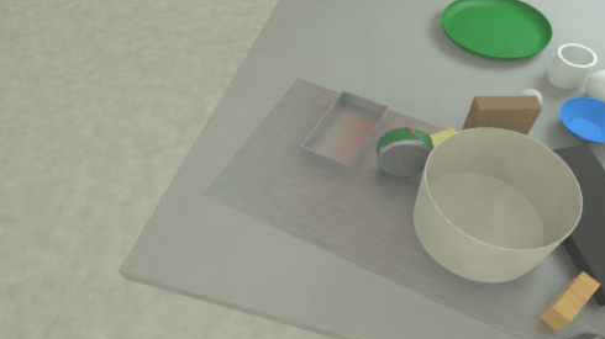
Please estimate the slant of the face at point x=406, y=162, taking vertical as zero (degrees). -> 0
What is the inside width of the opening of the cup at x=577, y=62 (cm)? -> 5.7
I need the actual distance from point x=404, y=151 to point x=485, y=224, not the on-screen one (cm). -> 16.2
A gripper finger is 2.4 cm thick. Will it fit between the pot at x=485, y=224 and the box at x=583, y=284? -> Yes
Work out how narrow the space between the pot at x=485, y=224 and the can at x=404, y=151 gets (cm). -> 0.8
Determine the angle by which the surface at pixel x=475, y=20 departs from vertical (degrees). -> 90
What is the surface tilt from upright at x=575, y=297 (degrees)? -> 90
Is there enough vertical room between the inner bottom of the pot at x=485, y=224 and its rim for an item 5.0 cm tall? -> Yes
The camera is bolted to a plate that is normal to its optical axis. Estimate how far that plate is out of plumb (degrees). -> 52
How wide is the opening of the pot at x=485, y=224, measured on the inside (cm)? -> 19.3
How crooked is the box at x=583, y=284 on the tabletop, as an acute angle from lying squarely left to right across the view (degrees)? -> 40
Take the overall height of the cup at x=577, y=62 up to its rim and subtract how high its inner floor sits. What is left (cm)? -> 4.9
